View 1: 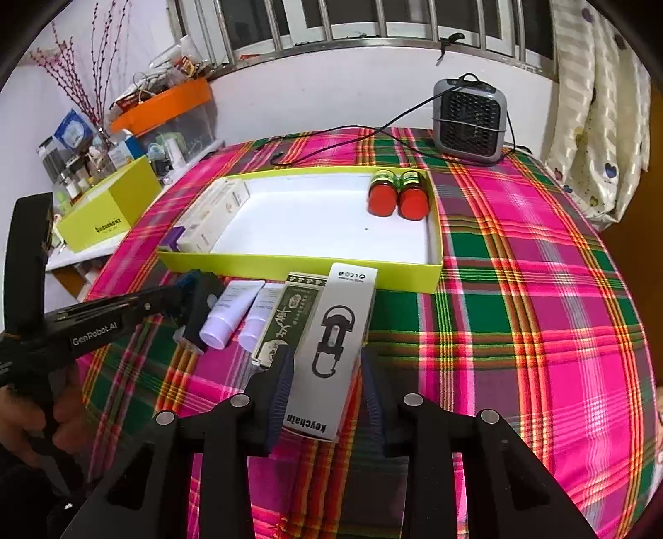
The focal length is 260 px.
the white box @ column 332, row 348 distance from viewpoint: 0.131 m
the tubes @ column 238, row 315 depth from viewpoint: 0.188 m
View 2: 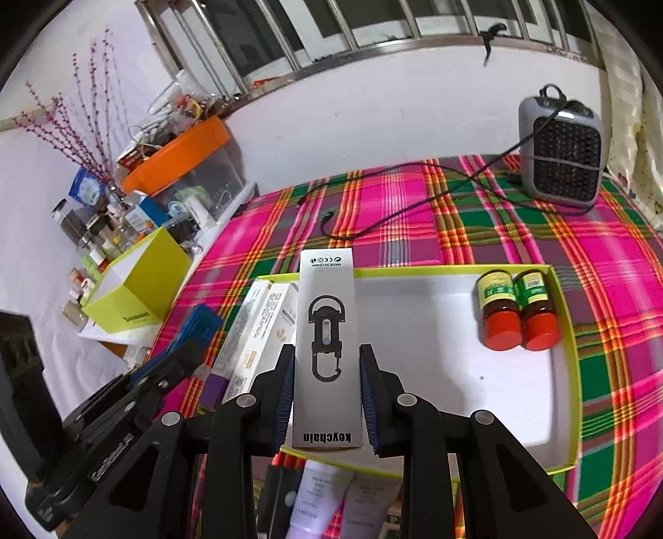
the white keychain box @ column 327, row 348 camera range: 0.113 m
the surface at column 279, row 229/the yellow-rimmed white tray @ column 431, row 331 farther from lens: The surface at column 279, row 229
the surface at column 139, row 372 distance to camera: 0.132 m
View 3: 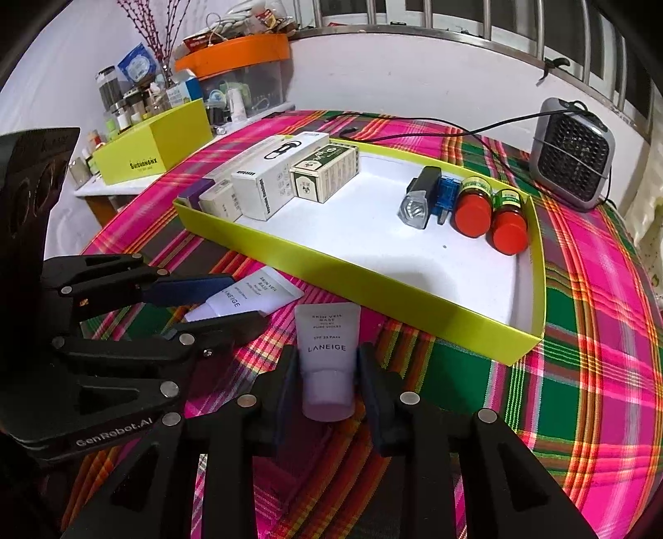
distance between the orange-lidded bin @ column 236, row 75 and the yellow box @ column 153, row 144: 0.289 m
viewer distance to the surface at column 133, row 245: 0.217 m
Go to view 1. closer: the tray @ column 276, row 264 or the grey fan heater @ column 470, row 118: The tray
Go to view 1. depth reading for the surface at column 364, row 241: 0.235 m
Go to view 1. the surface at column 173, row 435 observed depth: 0.056 m
